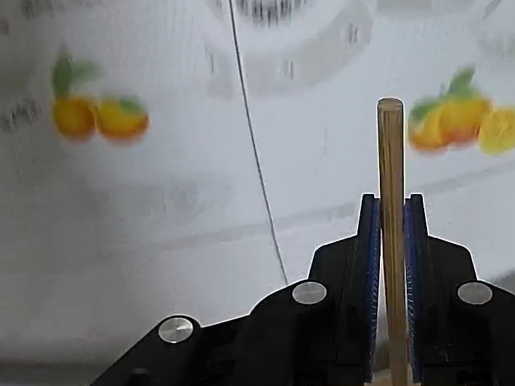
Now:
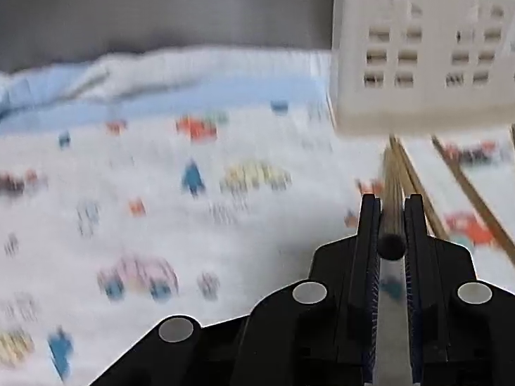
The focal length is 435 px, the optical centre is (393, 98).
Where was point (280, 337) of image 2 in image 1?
on the gripper
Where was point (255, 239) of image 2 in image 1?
out of view
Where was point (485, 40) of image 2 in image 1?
out of view
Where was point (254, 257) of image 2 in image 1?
out of view
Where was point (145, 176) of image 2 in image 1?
out of view
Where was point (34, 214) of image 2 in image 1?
out of view
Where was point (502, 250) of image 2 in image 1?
out of view
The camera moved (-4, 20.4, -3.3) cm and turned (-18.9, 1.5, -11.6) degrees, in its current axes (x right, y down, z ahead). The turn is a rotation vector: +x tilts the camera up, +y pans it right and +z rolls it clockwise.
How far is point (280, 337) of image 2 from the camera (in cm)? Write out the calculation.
Same point in image 1: it moves with the camera, so can't triangulate
Estimated depth ≈ 6.6 cm
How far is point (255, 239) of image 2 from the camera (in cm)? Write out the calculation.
Same point in image 1: out of view, so can't triangulate
Estimated depth ≈ 25.2 cm
